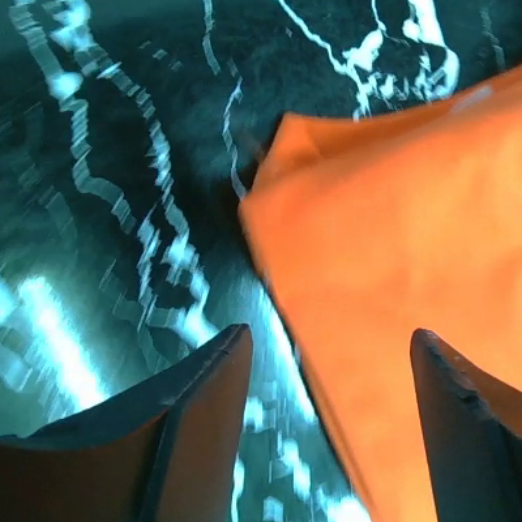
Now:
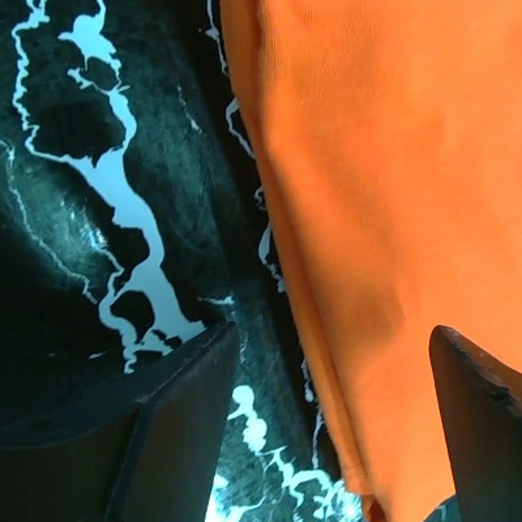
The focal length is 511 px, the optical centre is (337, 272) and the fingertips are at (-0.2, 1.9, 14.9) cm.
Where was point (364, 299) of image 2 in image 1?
[361, 389]
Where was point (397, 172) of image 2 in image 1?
[373, 309]
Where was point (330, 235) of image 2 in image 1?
[327, 353]
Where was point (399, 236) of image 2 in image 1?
[381, 353]
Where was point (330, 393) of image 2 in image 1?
[344, 451]
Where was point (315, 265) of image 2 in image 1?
[319, 372]
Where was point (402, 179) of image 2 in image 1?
[378, 314]
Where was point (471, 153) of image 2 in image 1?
[437, 288]
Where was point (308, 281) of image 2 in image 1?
[317, 382]
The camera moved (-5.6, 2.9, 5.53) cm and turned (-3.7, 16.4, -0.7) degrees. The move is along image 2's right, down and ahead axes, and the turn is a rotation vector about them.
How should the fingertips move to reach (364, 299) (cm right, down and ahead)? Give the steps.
Same point in image 1: (361, 389)
Lens distortion: small
Corrected for the turn = (361, 389) rotated by (3.7, -16.4, 0.7) degrees = (212, 357)
Disparity in x = 212 − 364 = -152 px
Pixels from centre = 212 − 337 = -125 px
Depth = (focal length × move right − pixels from centre × move ahead) ÷ disparity = (511 × (-5.6) − (-125) × 5.53) ÷ (-152) = (-2861.6 − (-691.25)) ÷ (-152) = -2170.35 ÷ (-152) = 14.3 cm
Right of the camera = (x − centre x) × depth ÷ focal length = (364 − 337) × 14.3 ÷ 511 = 0.8 cm
Down from the camera = (y − centre y) × depth ÷ focal length = (299 − 272) × 14.3 ÷ 511 = 0.8 cm
Offset = (right, down, depth) − fingertips = (0.8, 0.8, 14.3) − (-0.2, 1.9, 14.9) = (1.0, -1.1, -0.6) cm
If I closed now, would that point be between the fingertips? maybe
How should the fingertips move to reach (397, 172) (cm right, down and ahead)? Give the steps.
Same point in image 1: (373, 309)
Lens distortion: small
Corrected for the turn = (373, 309) rotated by (3.7, -16.4, 0.7) degrees = (225, 276)
Disparity in x = 225 − 397 = -172 px
Pixels from centre = 225 − 337 = -112 px
Depth = (focal length × move right − pixels from centre × move ahead) ÷ disparity = (511 × (-5.6) − (-112) × 5.53) ÷ (-172) = (-2861.6 − (-619.36)) ÷ (-172) = -2242.24 ÷ (-172) = 13.0 cm
Right of the camera = (x − centre x) × depth ÷ focal length = (397 − 337) × 13.0 ÷ 511 = 1.5 cm
Down from the camera = (y − centre y) × depth ÷ focal length = (172 − 272) × 13.0 ÷ 511 = -2.5 cm
Offset = (right, down, depth) − fingertips = (1.5, -2.5, 13.0) − (-0.2, 1.9, 14.9) = (1.7, -4.4, -1.9) cm
If I closed now, would that point be between the fingertips? no
